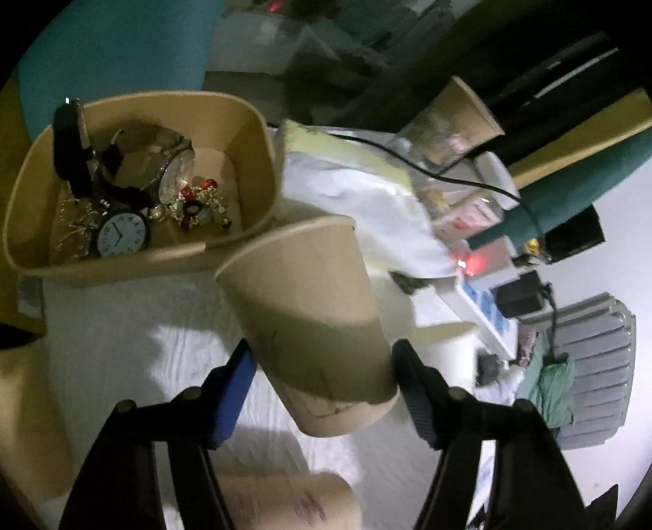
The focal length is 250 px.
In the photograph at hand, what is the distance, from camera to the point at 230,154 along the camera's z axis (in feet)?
0.542

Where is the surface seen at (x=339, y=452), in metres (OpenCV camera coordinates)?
(0.012, 0.128, 0.151)

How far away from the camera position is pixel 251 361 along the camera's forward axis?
10.5 cm

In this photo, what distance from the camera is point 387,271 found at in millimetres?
220

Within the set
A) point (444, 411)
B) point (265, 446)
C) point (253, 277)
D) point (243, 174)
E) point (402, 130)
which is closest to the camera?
point (444, 411)

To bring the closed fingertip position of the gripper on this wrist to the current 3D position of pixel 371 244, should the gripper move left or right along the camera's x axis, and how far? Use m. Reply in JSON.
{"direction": "right", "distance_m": 0.032}

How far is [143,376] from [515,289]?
384 mm

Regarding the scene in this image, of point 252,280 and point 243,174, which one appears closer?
point 252,280

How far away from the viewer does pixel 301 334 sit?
0.284ft

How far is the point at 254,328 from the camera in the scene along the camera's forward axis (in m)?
0.093

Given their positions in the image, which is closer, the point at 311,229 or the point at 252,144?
the point at 311,229

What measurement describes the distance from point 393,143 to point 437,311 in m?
0.185

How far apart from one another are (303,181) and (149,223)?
0.104 meters

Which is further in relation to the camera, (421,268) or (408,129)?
(408,129)

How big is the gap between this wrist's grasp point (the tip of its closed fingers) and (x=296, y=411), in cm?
4.5

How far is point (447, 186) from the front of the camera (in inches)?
9.38

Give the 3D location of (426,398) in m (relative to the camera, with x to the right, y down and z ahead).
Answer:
(0.035, 0.041, 0.073)

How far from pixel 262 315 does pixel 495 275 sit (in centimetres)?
24.5

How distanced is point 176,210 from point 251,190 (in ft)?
0.170

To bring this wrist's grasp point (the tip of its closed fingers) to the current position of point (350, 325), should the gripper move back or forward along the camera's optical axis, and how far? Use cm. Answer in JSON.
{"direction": "back", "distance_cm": 4.0}

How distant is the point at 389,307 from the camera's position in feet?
0.683

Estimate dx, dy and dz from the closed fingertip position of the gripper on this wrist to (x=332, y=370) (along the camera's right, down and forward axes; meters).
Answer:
(0.004, -0.001, -0.044)

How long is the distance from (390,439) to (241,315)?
0.169 m

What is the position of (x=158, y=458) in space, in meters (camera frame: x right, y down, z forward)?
(-0.099, 0.109, 0.096)

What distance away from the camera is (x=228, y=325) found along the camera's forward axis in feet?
0.481

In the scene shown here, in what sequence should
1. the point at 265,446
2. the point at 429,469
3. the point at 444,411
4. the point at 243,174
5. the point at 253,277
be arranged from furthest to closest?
the point at 429,469 → the point at 243,174 → the point at 265,446 → the point at 253,277 → the point at 444,411

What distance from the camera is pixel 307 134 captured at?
144 mm
